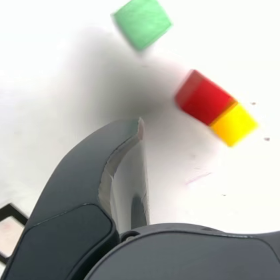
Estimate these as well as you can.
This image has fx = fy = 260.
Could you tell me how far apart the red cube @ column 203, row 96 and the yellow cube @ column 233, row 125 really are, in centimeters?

4.9 centimeters

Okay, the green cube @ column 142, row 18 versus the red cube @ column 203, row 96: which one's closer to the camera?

The green cube

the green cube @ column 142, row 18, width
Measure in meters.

0.041 meters

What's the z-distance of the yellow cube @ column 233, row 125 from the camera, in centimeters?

28.0 centimeters

